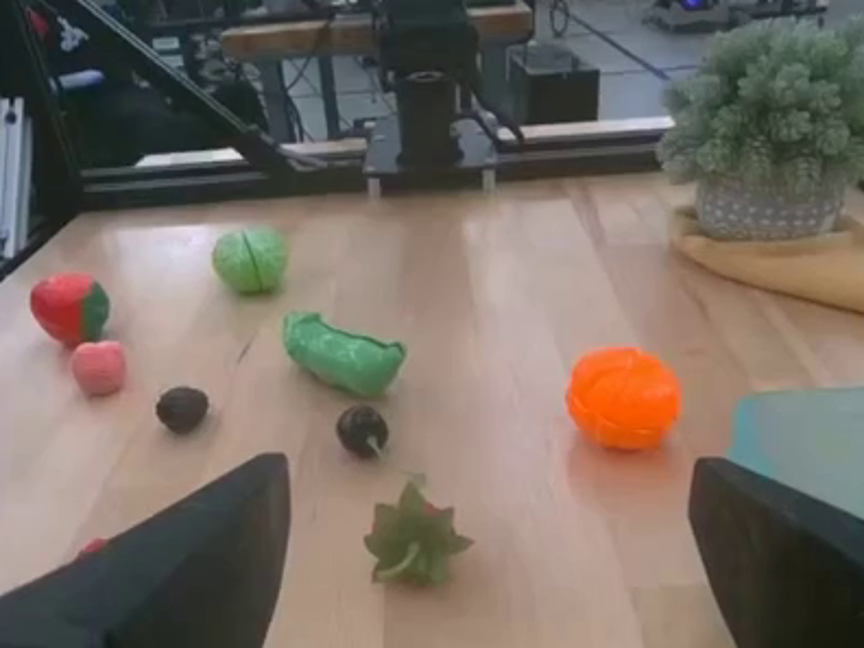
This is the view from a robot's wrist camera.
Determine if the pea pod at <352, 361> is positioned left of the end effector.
Yes
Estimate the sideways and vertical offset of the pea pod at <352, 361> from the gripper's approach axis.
Left 52 mm, then down 67 mm
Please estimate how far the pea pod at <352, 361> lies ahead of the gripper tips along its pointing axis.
~260 mm
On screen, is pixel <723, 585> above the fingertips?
No
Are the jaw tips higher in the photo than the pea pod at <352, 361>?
No
